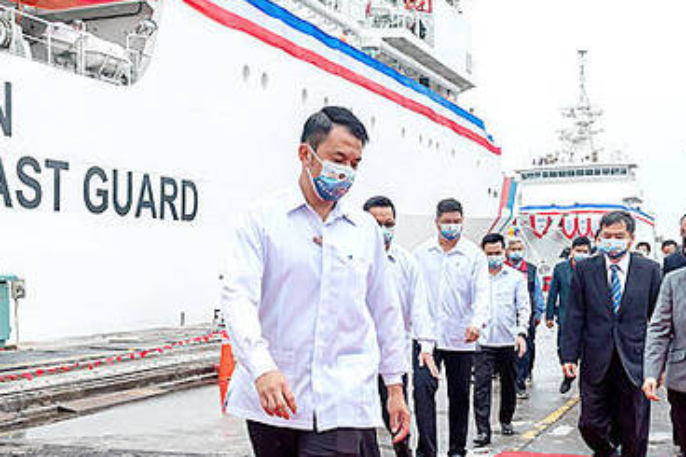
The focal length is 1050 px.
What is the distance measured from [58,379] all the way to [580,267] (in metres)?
5.84

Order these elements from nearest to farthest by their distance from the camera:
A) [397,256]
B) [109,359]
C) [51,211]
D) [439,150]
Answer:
[397,256], [109,359], [51,211], [439,150]

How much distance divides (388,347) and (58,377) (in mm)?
7472

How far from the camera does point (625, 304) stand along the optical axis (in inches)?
245

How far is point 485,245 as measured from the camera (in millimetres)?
8916

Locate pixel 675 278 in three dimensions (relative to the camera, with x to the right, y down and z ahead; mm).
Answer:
(1636, 242, 5484)

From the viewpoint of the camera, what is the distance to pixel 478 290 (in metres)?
7.20

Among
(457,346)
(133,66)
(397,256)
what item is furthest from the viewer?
(133,66)

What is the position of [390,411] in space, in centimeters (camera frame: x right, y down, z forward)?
(16, 62, 370)

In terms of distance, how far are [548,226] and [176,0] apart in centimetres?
3275

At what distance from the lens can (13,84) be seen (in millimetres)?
13707

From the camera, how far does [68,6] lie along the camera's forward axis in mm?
16138

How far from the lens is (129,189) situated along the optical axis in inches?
642

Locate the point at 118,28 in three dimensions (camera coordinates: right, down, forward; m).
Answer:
(-4.06, -3.61, 18.59)

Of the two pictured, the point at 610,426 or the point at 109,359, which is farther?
the point at 109,359

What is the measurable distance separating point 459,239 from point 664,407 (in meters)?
3.86

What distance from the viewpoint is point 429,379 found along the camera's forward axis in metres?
6.74

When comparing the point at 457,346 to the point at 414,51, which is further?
the point at 414,51

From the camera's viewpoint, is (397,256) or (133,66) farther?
(133,66)

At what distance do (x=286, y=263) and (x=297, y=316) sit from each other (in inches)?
6.6

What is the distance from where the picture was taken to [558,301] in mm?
11247

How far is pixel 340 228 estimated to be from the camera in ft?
11.4

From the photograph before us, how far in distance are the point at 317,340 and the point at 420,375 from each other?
346cm
